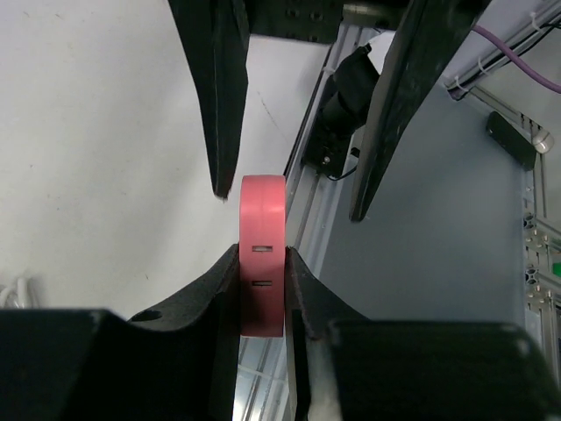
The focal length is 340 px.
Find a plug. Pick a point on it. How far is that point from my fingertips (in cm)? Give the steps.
Where the fingertips would meet: pixel (265, 253), depth ≈ 14.9 cm
Plug: pixel (264, 202), depth ≈ 12.5 cm
Ahead = object depth - fingertip depth = 12.5 - 14.9 = -2.4 cm
Right of the fingertips ≈ 0.0 cm
Down from the fingertips ≈ -2.2 cm
Total distance = √(ahead² + right² + down²) = √((-2.4)² + 0.0² + (-2.2)²) = 3.3 cm
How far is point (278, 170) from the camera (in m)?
0.519
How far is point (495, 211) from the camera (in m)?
0.684
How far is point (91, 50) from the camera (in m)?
0.467
